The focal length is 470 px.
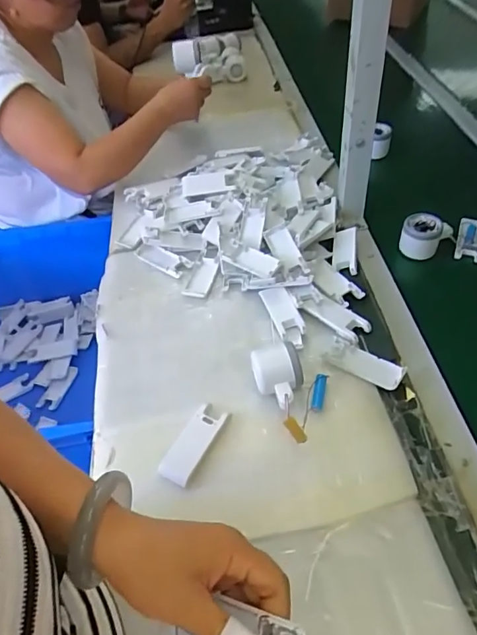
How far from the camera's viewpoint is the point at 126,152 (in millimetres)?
903

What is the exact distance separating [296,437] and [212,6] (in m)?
1.58

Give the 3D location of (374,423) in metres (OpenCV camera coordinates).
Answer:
(0.161, 0.125, 0.554)

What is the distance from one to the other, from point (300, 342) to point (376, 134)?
1.772ft

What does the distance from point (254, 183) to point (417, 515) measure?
603mm

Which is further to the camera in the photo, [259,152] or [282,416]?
[259,152]

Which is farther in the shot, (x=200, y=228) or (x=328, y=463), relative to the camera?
(x=200, y=228)

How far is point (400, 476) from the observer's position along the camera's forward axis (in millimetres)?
507

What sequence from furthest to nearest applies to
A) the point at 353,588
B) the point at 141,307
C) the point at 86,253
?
the point at 86,253, the point at 141,307, the point at 353,588

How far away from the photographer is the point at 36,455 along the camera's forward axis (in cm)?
32.2

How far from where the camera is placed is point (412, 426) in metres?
0.57

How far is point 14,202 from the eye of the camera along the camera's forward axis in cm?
111.0

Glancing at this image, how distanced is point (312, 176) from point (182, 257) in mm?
314

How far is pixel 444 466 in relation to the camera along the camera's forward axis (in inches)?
20.67

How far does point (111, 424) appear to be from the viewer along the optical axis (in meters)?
0.58

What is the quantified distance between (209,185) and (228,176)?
40 millimetres

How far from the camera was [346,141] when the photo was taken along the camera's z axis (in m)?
0.74

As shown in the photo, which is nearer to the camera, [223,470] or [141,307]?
[223,470]

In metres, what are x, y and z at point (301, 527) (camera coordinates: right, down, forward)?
(0.065, 0.218, 0.485)

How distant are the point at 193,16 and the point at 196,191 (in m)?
1.07

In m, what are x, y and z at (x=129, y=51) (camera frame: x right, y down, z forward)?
(-0.351, -0.853, 1.505)

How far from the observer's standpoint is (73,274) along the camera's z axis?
1091 millimetres

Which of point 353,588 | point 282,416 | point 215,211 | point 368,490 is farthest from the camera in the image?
point 215,211
